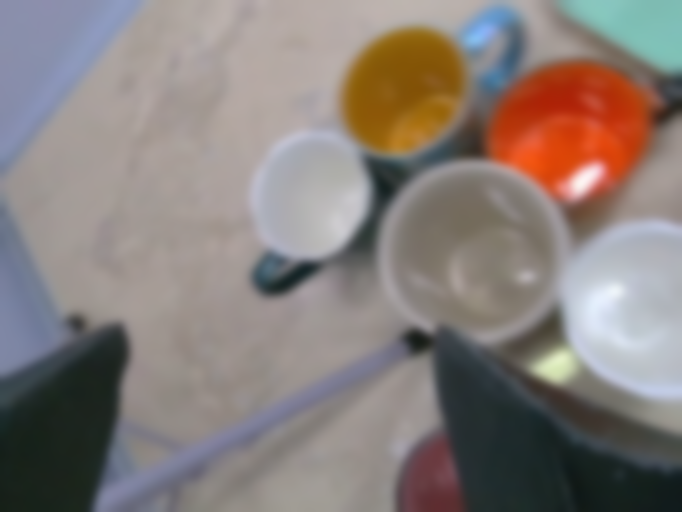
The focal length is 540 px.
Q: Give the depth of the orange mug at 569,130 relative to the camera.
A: Roughly 14.1 inches
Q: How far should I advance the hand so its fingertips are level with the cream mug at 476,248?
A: Roughly 4.9 inches
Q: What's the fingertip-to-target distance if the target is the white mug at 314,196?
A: Roughly 8.4 inches
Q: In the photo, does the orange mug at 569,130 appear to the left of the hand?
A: No
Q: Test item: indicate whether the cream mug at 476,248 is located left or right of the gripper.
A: Right
